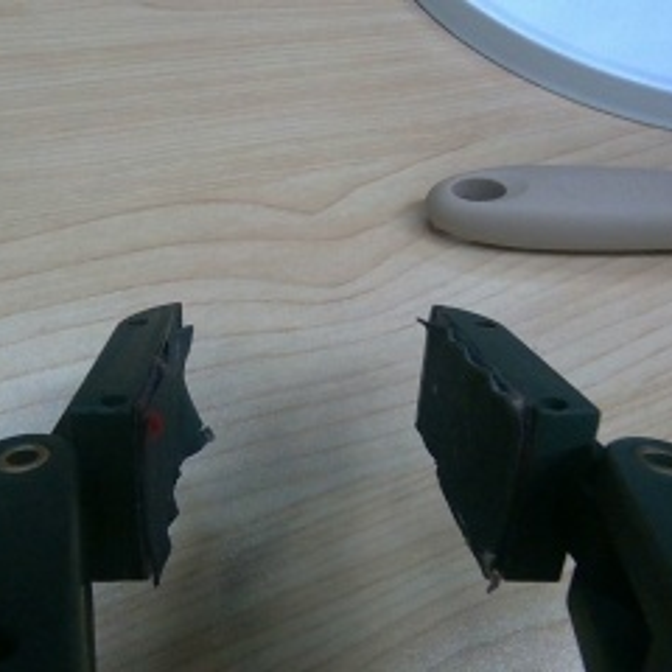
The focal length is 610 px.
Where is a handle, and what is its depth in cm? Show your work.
Position in the image: (572, 208)
Edge pixels: (634, 169), (634, 250)
Size in the image = 250 − 169 = 81 px
Actual size ≈ 2.4 cm
Depth = focal length × actual size ÷ size in the image = 610 × 2.4 ÷ 81 = 18.1 cm
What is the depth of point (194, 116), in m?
0.19
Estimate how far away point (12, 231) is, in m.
0.16
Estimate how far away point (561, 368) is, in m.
0.15
